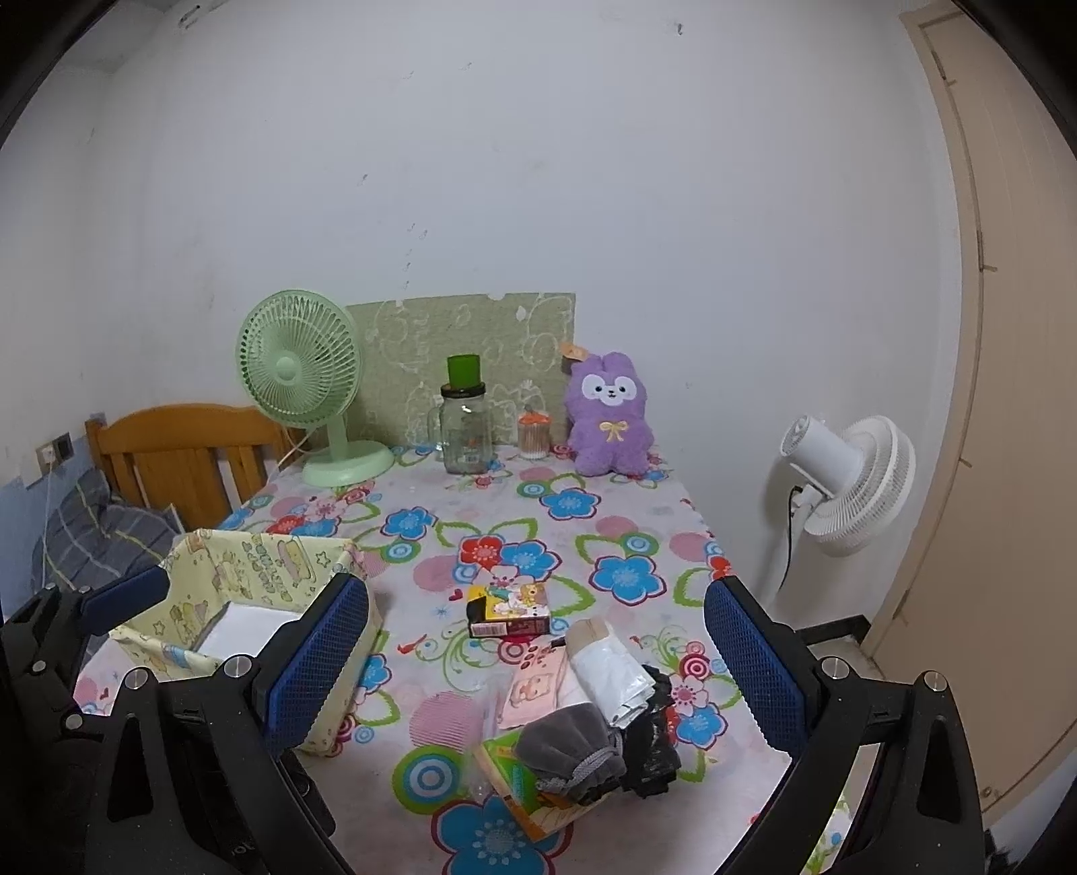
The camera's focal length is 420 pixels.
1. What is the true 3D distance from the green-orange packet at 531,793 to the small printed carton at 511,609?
17.7 cm
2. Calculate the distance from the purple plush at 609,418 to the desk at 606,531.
21.0 cm
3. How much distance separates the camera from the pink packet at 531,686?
25.9 cm
